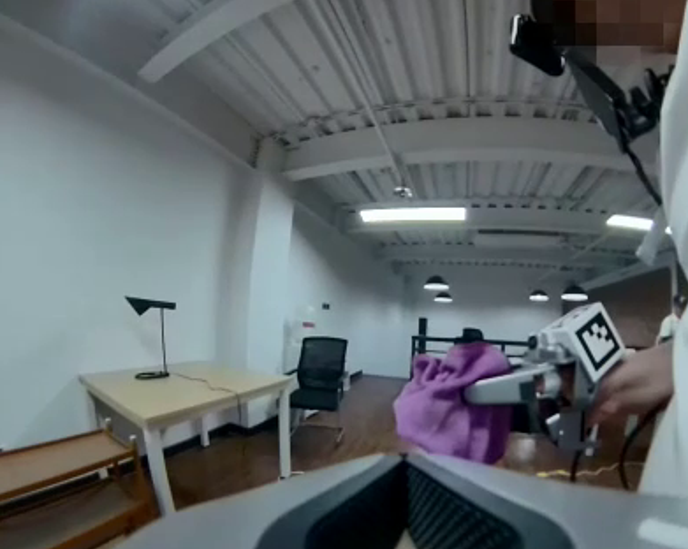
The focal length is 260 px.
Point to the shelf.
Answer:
[21, 472]

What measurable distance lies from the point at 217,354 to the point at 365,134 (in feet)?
7.449

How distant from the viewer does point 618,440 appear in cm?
125.1

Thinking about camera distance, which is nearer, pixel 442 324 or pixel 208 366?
pixel 208 366

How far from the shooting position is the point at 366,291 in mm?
4960

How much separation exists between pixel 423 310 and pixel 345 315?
166.5cm

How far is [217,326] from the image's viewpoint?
213.7 cm

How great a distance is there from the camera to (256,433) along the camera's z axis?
2.050 m

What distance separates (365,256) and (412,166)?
231.0 centimetres

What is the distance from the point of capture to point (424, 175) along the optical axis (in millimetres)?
2982

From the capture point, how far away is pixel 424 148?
6.737ft

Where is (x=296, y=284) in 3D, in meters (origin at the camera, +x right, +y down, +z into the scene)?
(-0.560, 0.106, 3.149)

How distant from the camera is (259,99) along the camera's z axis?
2.082 m

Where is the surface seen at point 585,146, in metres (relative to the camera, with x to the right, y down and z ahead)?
(1.826, -1.122, 1.559)

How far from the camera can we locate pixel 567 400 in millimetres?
193

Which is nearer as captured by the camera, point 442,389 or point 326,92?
point 442,389

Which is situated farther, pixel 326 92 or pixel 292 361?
pixel 292 361

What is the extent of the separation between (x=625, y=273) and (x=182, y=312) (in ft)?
20.209
